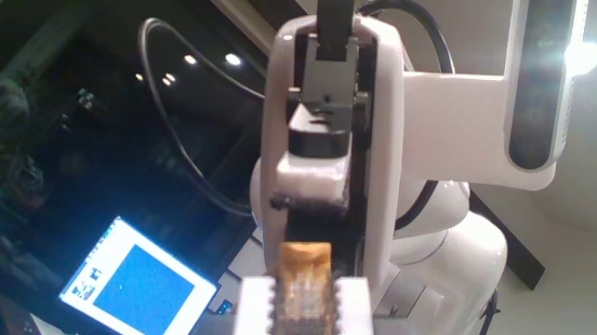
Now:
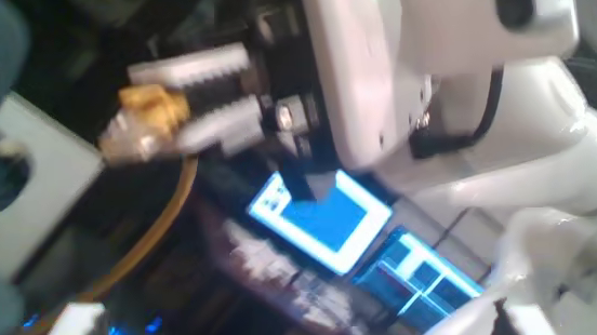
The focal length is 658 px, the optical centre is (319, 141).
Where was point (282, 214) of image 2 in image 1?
[96, 302]
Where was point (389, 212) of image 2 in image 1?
[214, 287]
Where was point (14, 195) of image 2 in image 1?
out of view
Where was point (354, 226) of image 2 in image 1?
[180, 303]
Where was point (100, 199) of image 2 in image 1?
out of view
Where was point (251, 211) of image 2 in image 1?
[61, 301]
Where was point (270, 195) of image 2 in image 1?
[83, 282]
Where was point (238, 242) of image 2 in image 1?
out of view
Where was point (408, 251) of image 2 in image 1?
hidden
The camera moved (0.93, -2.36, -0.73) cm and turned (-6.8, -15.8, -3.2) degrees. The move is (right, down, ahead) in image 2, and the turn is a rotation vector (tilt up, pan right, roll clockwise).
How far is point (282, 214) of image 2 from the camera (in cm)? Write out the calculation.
Same point in image 1: (96, 302)
Lens distortion: small
Without the rotation = (96, 302) rotated by (6.8, 15.8, 3.2) degrees = (282, 208)
Disparity in y = 208 - 214 = -6 px, too small to triangulate
Estimated depth: about 224.9 cm
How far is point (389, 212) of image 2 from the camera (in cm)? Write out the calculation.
Same point in image 1: (214, 287)
Lens distortion: small
Without the rotation = (214, 287) rotated by (6.8, 15.8, 3.2) degrees = (391, 205)
Disparity in y = 205 - 212 = -7 px, too small to triangulate
Estimated depth: about 228.9 cm
